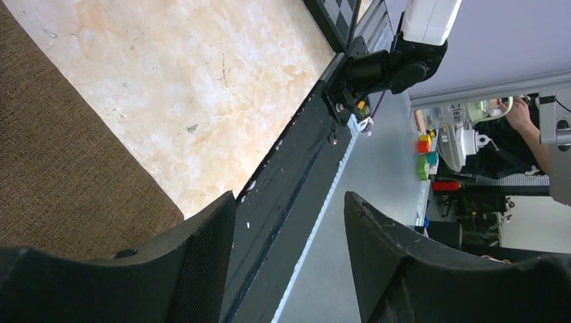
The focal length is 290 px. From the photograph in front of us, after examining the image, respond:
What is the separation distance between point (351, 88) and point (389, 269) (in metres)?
0.410

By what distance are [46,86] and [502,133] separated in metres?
1.649

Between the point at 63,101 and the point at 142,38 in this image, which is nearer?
the point at 63,101

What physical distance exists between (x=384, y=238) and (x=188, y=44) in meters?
0.231

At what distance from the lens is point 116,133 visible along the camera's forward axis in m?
0.196

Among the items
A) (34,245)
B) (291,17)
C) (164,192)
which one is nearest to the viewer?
(34,245)

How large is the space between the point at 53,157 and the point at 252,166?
0.572ft

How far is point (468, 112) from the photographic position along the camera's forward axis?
78.1 cm

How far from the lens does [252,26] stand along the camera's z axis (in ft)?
1.022

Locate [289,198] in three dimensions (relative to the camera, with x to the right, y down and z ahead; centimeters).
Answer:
(0.0, 4.4, 34.5)

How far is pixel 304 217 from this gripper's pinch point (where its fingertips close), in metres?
0.218

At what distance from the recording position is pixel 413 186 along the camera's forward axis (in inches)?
30.70

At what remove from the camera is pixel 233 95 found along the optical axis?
0.285 m

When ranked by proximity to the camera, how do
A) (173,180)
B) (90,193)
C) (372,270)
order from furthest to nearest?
1. (173,180)
2. (90,193)
3. (372,270)

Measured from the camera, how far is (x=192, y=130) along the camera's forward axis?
0.245 meters

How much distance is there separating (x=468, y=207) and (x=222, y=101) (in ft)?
20.249

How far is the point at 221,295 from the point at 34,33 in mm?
179

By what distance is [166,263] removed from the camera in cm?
6.7

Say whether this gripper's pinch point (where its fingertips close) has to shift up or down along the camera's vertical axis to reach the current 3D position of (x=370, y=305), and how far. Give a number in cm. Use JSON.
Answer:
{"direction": "down", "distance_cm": 3.1}

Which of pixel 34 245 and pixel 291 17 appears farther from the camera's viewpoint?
pixel 291 17

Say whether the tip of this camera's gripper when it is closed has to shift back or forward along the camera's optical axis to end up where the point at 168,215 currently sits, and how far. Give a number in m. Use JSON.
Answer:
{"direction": "forward", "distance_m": 0.049}

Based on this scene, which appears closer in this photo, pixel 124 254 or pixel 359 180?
pixel 124 254

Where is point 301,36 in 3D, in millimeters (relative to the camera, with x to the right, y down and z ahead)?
(15, -166, 386)

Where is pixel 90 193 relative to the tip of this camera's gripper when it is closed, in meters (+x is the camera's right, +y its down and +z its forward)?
(-0.111, -0.002, 0.011)

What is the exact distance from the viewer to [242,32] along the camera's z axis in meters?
0.297

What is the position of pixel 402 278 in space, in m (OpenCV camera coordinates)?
(0.028, 0.029, 0.072)

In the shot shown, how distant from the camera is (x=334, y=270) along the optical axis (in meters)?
0.415
